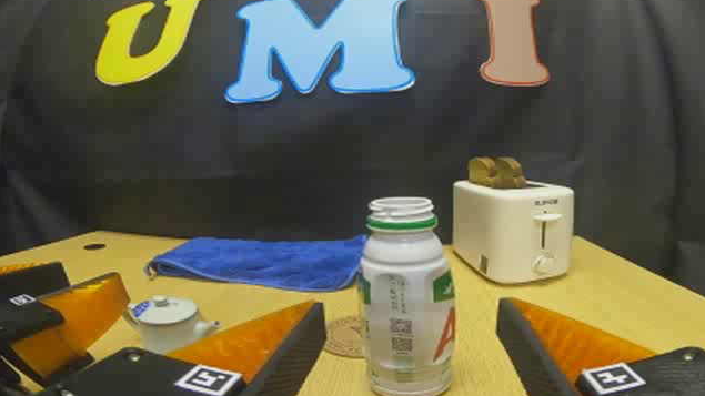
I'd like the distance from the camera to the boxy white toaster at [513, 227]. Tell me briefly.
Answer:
Close to 410mm.
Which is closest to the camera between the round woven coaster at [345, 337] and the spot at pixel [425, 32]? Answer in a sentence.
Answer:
It's the round woven coaster at [345, 337].
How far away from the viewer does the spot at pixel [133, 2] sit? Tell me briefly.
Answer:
About 722mm.
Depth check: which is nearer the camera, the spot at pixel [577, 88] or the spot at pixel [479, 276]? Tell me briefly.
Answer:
The spot at pixel [479, 276].
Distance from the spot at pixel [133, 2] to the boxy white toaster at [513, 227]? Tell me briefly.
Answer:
approx 1072mm
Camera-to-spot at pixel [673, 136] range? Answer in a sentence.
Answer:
It's 512mm away.
